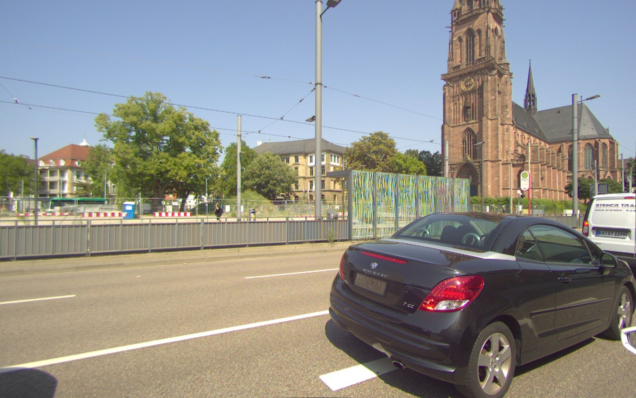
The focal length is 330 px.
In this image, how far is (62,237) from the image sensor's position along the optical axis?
8.28m

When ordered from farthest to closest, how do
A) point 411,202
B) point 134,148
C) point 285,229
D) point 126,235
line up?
point 134,148
point 411,202
point 285,229
point 126,235

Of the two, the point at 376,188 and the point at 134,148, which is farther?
the point at 134,148

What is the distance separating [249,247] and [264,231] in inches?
30.0

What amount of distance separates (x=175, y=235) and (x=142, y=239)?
2.83 feet

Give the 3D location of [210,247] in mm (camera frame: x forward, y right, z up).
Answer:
(9970, -3373, -1363)

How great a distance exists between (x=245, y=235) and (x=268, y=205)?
63.8 metres

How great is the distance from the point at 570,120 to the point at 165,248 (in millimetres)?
25911

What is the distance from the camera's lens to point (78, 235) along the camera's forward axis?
8.46 m

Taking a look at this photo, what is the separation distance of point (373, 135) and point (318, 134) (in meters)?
68.3

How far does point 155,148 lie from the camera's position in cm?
5527

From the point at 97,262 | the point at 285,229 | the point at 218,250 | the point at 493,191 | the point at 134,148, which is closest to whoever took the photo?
the point at 97,262

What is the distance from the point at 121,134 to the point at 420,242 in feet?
201

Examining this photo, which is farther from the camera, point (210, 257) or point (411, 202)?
point (411, 202)

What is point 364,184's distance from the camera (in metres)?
13.1

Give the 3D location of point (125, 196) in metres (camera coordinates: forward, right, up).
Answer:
(42.38, -25.30, 0.60)

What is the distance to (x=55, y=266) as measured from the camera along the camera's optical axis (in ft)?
25.3

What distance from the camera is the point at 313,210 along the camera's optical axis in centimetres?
1213

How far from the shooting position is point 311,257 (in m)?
9.63

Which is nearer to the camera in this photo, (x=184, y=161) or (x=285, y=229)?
(x=285, y=229)

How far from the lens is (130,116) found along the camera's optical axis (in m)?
52.0

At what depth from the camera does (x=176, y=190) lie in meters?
61.0

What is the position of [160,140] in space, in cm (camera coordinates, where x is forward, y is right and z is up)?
(5967, -2922, 1074)
